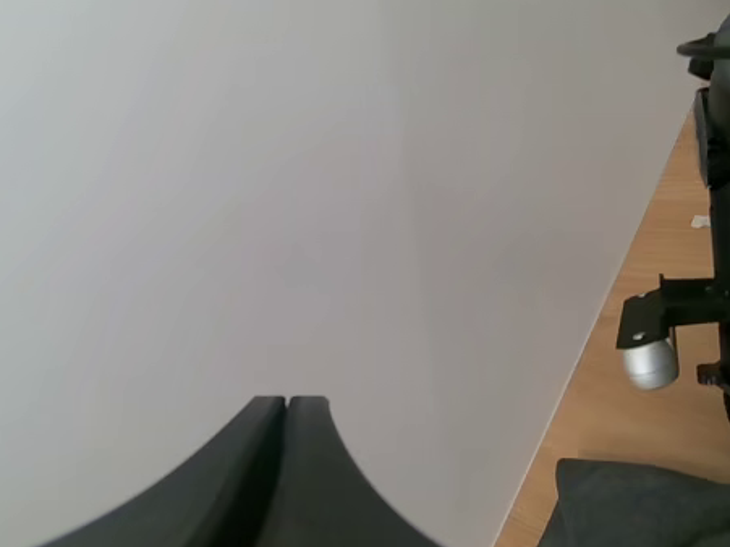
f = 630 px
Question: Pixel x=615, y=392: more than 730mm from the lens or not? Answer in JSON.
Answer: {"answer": false}

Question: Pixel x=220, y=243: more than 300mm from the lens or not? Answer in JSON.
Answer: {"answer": true}

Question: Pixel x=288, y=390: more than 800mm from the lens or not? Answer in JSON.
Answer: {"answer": false}

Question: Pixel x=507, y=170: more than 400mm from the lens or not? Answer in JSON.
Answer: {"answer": true}

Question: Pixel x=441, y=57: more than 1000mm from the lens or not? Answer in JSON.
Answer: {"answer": false}

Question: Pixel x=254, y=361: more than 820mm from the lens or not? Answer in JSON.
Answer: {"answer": false}

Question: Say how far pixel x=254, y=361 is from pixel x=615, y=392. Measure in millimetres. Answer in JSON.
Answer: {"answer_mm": 322}

